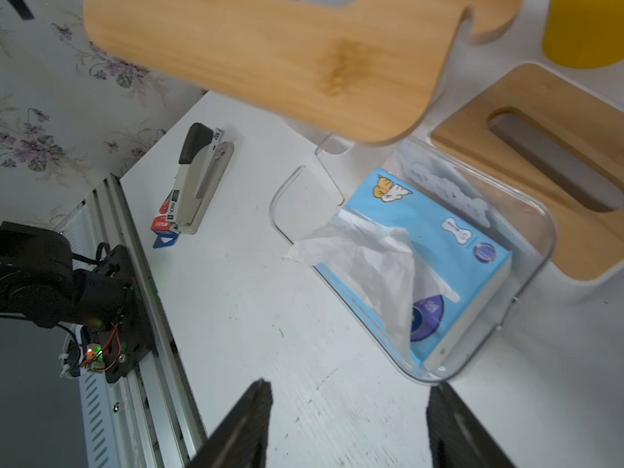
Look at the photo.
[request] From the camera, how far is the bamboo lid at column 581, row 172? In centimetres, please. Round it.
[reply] Approximately 20cm
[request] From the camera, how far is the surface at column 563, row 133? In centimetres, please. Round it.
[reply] Approximately 21cm
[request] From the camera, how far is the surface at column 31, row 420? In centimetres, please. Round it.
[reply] Approximately 46cm
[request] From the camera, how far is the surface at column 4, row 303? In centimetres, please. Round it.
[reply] Approximately 34cm
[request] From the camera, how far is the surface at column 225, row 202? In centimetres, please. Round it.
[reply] Approximately 45cm
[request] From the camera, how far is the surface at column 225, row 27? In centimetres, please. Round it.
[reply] Approximately 12cm
